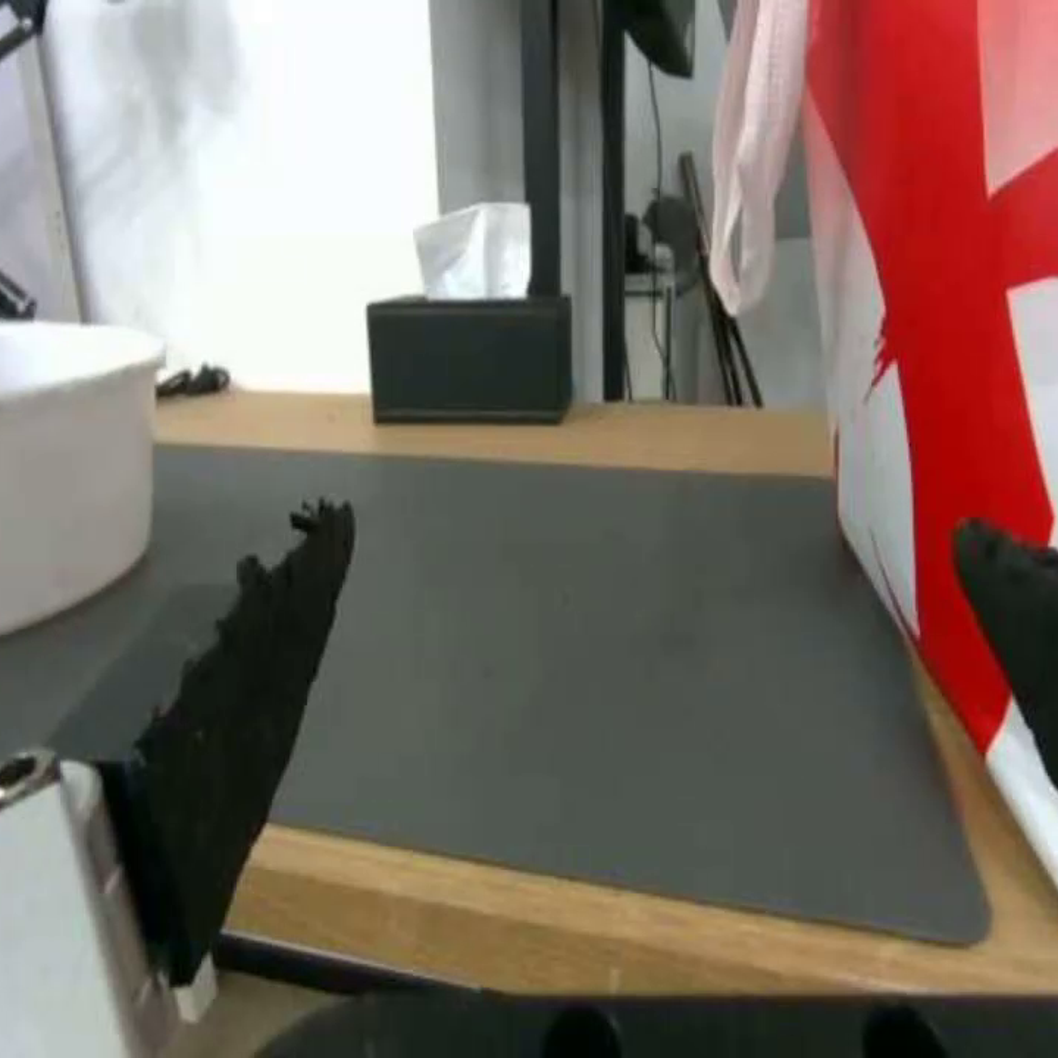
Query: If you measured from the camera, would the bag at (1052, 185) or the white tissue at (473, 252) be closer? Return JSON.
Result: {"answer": "bag"}
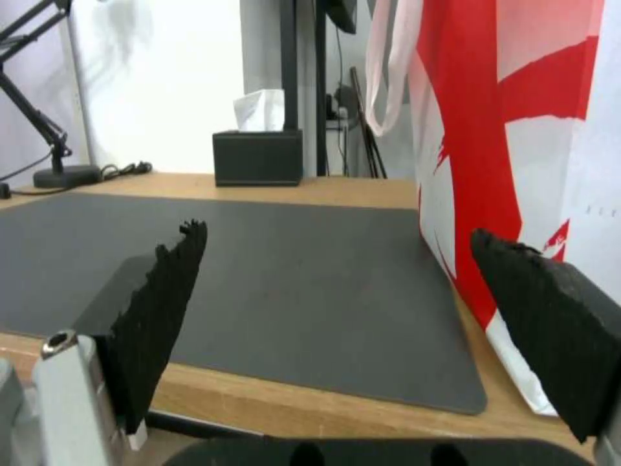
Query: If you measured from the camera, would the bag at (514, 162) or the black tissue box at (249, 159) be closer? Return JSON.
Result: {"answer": "bag"}
